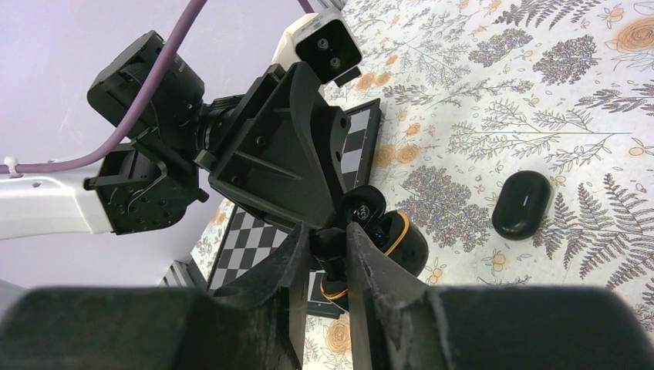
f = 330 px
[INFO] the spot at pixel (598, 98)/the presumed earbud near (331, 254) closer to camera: the presumed earbud near (331, 254)
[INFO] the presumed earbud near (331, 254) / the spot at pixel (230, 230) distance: 50.4 centimetres
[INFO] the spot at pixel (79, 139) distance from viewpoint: 60.4 centimetres
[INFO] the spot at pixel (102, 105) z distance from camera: 23.7 centimetres
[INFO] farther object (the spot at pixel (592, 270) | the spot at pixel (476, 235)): the spot at pixel (476, 235)
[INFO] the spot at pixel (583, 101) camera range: 31.8 centimetres
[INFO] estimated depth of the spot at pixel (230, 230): 61.7 centimetres
